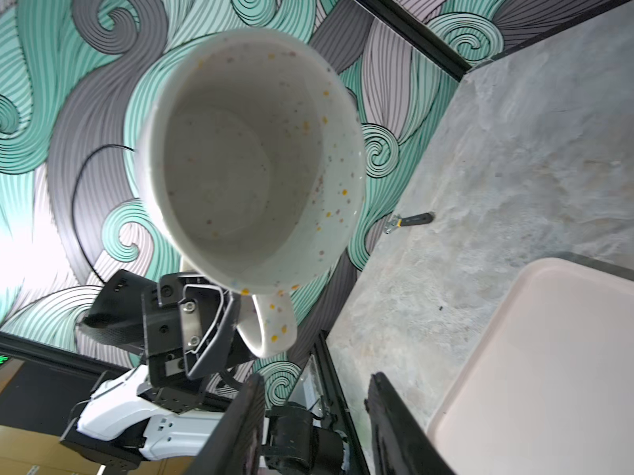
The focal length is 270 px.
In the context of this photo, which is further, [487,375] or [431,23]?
[431,23]

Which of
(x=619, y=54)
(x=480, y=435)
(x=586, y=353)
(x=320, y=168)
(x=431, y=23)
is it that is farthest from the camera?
(x=431, y=23)

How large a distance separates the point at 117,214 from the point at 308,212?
2.136 feet

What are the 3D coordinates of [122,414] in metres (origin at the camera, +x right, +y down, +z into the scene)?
(-0.264, 0.225, 0.364)

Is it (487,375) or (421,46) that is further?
(421,46)

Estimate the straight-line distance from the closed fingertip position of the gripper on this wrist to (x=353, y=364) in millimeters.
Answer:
518

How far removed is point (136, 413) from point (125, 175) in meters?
0.462

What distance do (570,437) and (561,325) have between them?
0.300 ft

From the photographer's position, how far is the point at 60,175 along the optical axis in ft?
1.875

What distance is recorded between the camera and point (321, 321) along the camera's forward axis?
0.764 metres

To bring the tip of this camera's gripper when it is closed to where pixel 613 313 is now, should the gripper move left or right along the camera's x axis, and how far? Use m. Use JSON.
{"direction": "right", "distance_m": 0.265}

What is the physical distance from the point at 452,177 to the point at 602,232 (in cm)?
26.9

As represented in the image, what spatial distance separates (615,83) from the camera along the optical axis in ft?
1.042

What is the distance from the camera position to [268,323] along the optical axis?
0.116m

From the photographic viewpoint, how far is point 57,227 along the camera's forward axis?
23.38 inches

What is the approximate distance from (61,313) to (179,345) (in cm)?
69.7

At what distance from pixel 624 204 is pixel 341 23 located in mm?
593

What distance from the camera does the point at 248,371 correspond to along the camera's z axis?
2.491ft

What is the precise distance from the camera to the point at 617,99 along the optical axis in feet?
1.017

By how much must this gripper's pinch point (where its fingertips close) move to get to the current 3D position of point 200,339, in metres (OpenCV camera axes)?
(-0.074, 0.013, 0.079)

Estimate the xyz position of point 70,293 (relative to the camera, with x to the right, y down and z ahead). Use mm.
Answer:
(-586, 125, 632)

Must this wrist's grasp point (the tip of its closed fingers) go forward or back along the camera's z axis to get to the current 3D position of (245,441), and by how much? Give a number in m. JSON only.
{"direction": "back", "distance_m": 0.025}

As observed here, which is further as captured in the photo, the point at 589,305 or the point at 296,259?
the point at 589,305

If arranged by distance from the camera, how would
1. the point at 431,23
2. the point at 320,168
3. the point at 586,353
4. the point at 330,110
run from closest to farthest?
the point at 330,110 < the point at 320,168 < the point at 586,353 < the point at 431,23

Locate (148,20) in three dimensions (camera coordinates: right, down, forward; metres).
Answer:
(-0.344, -0.414, 0.536)

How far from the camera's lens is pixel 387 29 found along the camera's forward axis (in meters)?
0.619

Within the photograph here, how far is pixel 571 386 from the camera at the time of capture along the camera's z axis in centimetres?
24.7
